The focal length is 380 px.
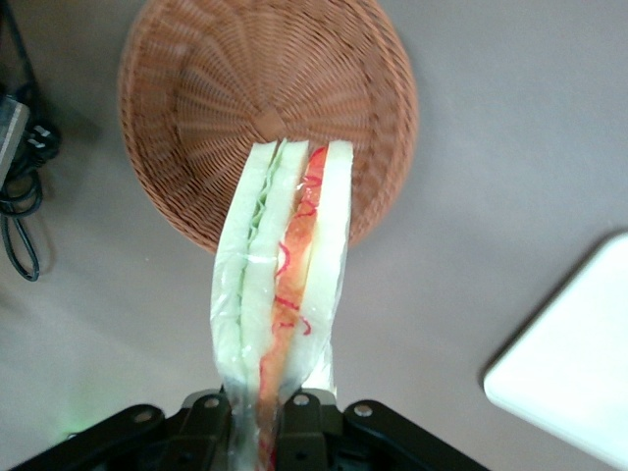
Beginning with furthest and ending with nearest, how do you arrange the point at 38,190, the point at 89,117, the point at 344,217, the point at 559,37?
the point at 38,190 > the point at 89,117 > the point at 559,37 > the point at 344,217

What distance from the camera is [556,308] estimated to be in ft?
1.46

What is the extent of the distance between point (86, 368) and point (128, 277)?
0.633 feet

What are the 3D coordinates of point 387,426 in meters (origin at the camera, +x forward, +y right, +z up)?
(0.102, 0.019, -0.050)

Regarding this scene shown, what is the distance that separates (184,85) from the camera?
1.320ft

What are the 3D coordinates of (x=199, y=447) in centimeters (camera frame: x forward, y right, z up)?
(9.1, -2.8, -5.0)

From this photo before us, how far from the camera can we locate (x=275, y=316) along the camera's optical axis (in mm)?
139

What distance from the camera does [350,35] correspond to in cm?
35.2

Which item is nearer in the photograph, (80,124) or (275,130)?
(275,130)

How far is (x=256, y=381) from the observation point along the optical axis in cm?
13.0

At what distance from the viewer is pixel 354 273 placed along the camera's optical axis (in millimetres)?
468

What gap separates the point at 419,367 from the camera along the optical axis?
50.5 centimetres

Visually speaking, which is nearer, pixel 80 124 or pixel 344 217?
pixel 344 217

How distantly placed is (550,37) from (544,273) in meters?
0.24

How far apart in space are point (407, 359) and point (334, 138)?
302 millimetres

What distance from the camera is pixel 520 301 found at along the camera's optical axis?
0.45 metres

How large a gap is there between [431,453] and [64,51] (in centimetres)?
51.9

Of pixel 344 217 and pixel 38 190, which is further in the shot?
pixel 38 190

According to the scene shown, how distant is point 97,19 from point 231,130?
182 mm

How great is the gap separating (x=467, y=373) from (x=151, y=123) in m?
0.49

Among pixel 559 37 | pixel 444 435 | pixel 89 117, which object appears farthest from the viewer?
pixel 444 435

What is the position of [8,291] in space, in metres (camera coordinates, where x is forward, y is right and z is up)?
(0.553, -0.450, -0.075)

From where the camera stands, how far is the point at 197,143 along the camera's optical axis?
0.42 m
